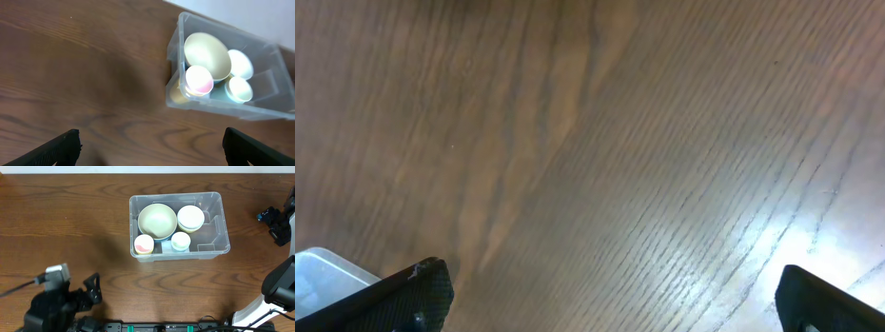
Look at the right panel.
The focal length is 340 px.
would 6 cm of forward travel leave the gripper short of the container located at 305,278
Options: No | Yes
Yes
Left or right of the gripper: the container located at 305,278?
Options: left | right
left
